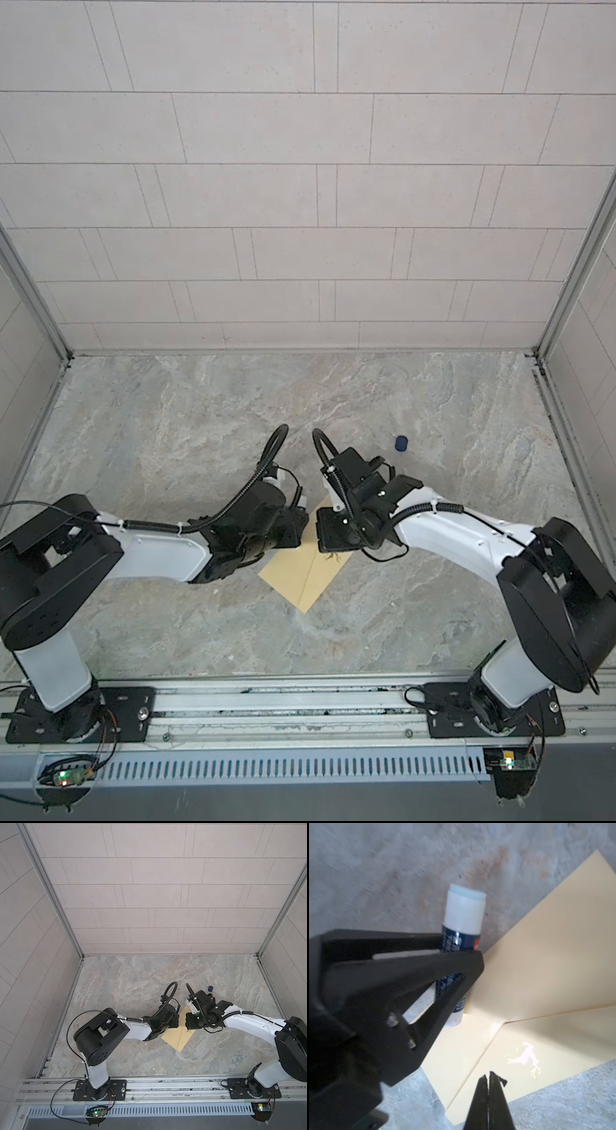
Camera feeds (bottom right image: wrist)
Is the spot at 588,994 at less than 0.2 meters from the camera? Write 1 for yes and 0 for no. 1
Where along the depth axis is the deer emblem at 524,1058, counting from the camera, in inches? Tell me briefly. The deer emblem at 524,1058 lies at roughly 5.1 inches from the camera.
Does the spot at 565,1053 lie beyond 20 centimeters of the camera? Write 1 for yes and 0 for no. 0
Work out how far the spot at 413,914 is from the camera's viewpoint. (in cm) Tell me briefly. Seen from the camera, the spot at 413,914 lies at a depth of 17.2 centimeters.
